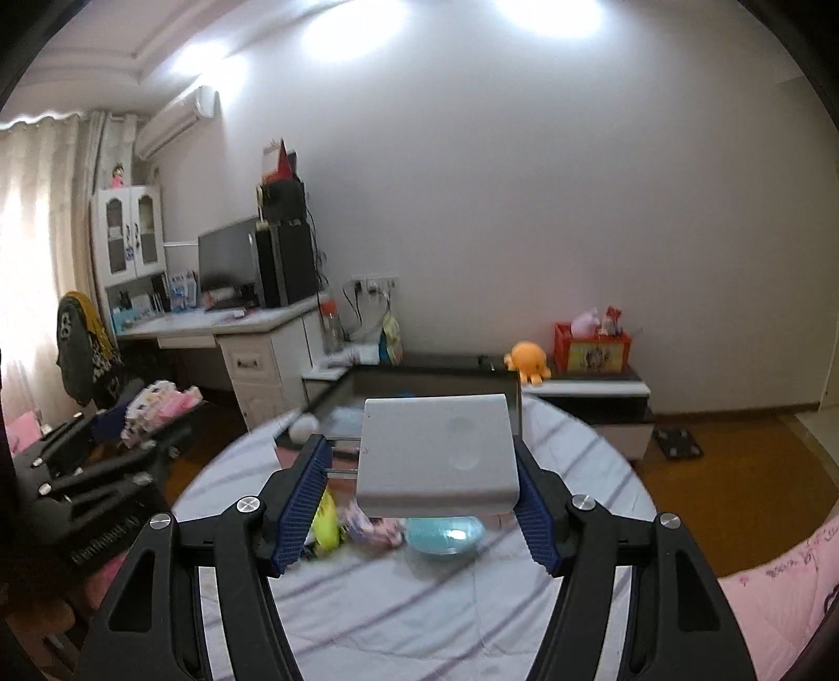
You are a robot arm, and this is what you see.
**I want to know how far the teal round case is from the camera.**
0.247 meters

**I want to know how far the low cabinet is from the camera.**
1.072 meters

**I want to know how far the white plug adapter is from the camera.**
0.095 meters

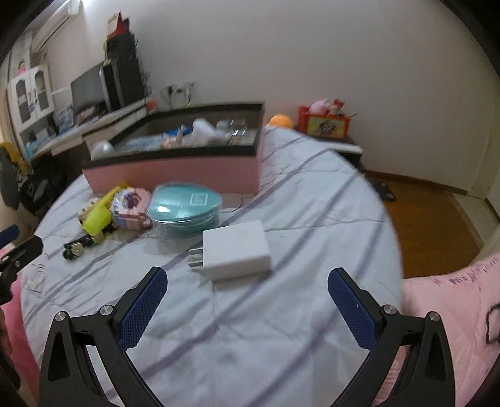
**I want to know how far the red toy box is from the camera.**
1.065 meters

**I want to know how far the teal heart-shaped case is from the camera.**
0.167 meters

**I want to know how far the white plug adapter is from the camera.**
0.139 meters

